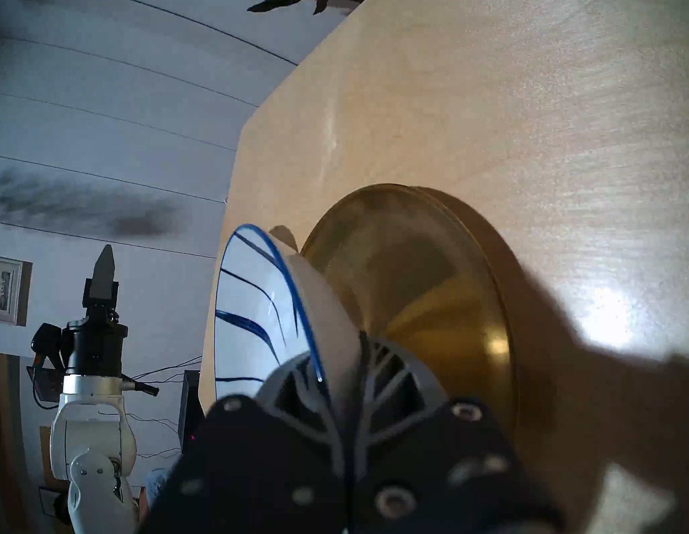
Q: What's the camera's distance to the surface at (329, 180)? In m, please. Reply in plain English.
A: The z-distance from the camera to the surface at (329, 180) is 0.297 metres.
Q: Depth of the gold metal plate at (434, 290) from the viewer? In m, please. Reply in plain English.
A: The gold metal plate at (434, 290) lies at roughly 0.164 metres from the camera.
Q: The surface at (517, 184): how much farther than the surface at (410, 384)? In m, please. Reply in plain English.
A: The surface at (517, 184) is more remote from the camera than the surface at (410, 384) by 0.054 metres.
